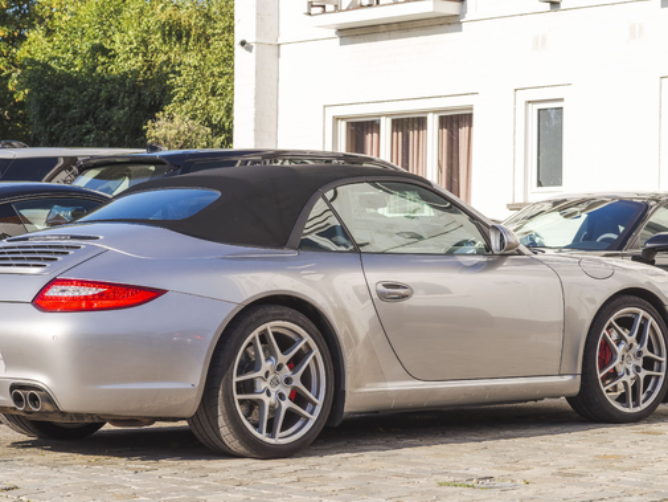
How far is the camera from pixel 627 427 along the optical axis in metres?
7.53

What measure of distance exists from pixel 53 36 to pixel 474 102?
4056 centimetres

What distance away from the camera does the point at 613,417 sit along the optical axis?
7.58 meters

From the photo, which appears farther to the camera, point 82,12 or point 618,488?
point 82,12

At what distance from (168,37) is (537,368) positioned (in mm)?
40379

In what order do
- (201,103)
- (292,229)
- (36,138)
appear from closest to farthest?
1. (292,229)
2. (201,103)
3. (36,138)

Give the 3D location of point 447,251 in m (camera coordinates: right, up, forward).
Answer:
(0.63, 0.00, 7.04)

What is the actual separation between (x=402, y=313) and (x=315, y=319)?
49 cm

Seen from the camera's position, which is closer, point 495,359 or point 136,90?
point 495,359

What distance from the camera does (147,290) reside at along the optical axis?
5.77 m

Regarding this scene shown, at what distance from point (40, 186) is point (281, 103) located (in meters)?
13.0

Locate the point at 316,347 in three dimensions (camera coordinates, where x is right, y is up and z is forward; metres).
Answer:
(-0.08, -0.47, 6.23)

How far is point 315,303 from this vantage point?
6234 mm

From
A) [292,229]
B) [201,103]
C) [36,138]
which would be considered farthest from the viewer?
[36,138]

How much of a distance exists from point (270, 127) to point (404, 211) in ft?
47.7

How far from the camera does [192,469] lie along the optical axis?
5.83 metres

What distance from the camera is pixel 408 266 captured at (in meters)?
6.71

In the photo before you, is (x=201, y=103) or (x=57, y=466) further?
(x=201, y=103)

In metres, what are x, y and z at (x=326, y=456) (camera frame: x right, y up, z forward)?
(-0.04, -1.01, 6.30)

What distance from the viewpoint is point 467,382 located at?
6.86 metres

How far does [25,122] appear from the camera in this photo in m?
61.2

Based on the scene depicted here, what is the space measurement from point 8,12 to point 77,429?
57.2 metres

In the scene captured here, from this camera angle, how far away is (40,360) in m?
5.67
